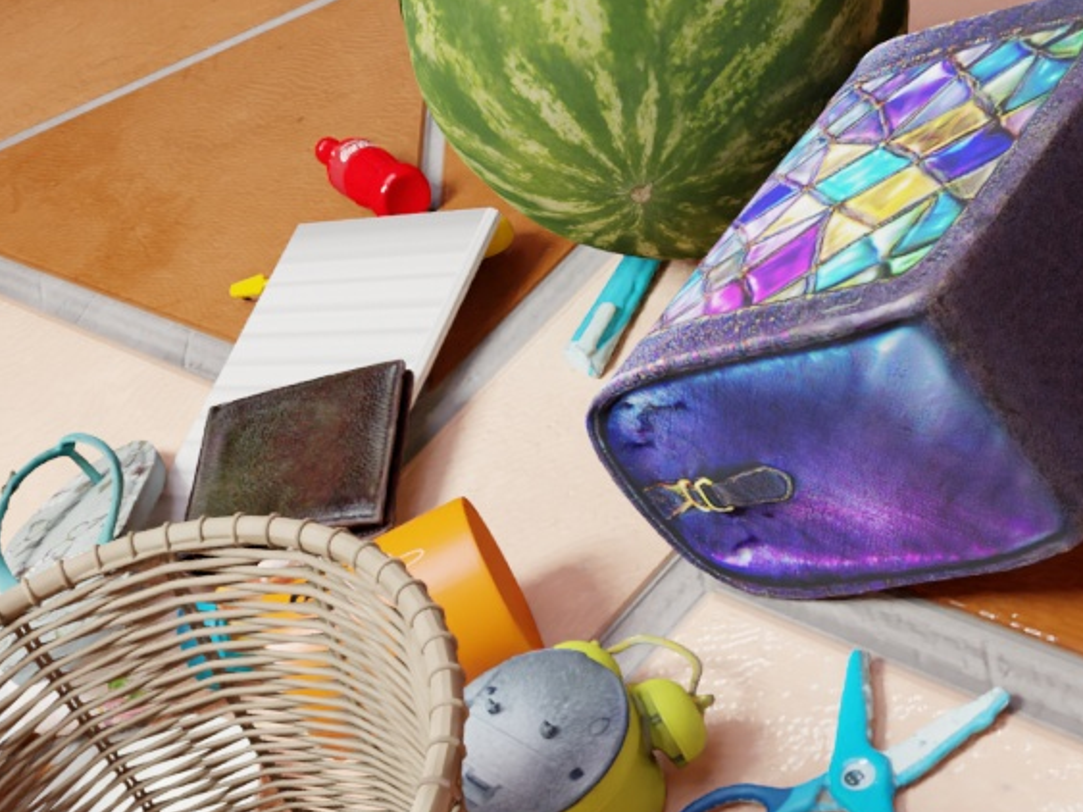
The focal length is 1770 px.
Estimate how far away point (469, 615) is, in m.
0.711
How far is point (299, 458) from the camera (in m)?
0.852
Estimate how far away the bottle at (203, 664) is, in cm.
82.1
